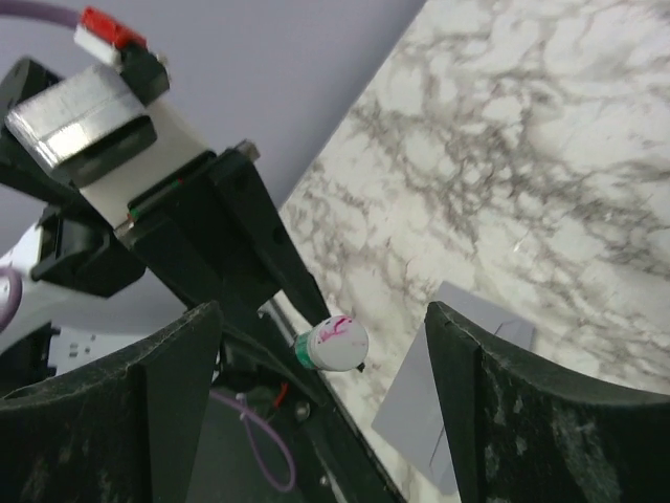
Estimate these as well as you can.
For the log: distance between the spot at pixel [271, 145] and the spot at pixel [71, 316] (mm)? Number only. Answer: 495
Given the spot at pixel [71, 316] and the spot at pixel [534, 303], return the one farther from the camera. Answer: spot at pixel [71, 316]
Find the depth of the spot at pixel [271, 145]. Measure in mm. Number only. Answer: 760
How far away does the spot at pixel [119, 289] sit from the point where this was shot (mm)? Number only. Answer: 313
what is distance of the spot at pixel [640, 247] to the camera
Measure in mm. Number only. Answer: 412
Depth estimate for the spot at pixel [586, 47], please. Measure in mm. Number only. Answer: 500
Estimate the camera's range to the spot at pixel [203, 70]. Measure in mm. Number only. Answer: 626
